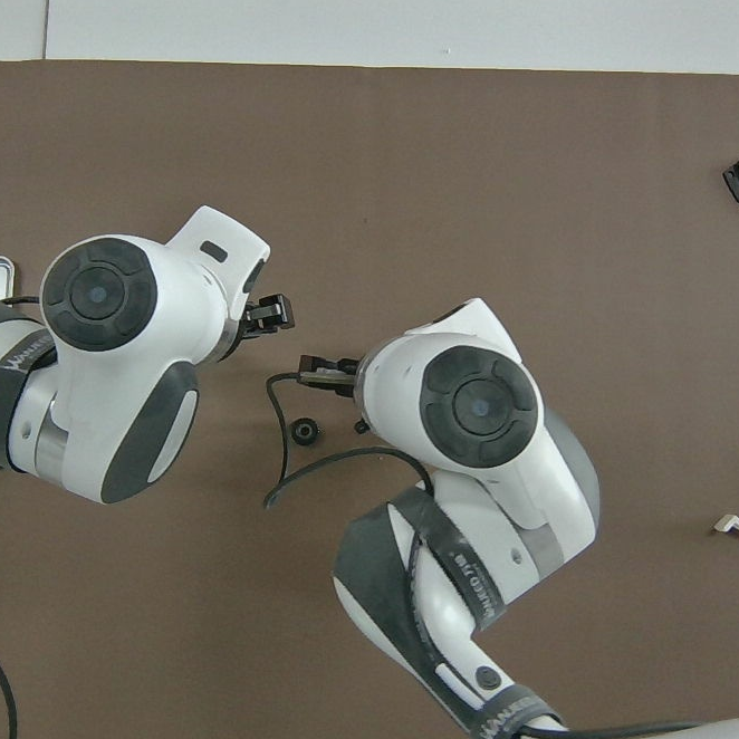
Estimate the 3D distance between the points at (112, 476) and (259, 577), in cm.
39.0
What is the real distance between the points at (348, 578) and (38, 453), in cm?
21.7
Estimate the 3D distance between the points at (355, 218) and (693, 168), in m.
0.41
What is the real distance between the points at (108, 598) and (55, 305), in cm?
49.4
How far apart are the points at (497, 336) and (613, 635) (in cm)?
44.4
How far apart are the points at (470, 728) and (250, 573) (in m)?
0.47
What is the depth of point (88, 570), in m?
0.85
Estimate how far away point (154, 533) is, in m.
0.85
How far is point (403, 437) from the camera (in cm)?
47.5
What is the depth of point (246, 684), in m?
0.83
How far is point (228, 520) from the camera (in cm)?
85.7
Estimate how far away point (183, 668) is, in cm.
83.2
